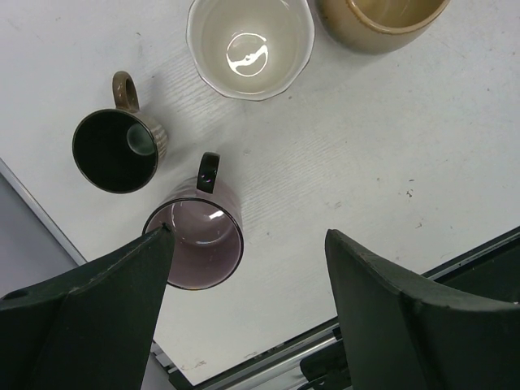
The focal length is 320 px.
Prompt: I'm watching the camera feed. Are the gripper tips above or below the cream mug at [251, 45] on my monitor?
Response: below

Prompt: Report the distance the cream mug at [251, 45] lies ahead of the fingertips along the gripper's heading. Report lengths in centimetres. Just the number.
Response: 23.1

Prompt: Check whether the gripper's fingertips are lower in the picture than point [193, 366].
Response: no

